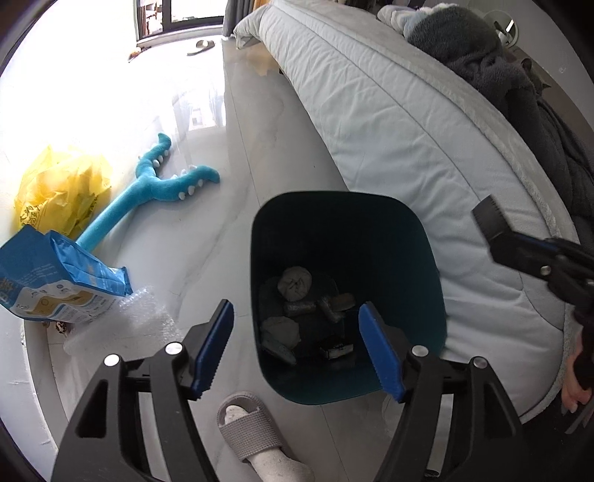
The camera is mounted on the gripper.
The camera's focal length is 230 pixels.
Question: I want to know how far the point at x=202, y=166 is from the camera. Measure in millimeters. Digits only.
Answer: 539

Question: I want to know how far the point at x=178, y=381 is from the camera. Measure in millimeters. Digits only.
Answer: 58

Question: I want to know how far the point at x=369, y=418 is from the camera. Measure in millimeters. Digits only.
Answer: 400

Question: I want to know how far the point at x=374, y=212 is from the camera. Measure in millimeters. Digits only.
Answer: 290

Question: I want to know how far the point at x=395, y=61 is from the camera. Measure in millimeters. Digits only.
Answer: 229

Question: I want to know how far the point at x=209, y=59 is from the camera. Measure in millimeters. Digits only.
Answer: 874

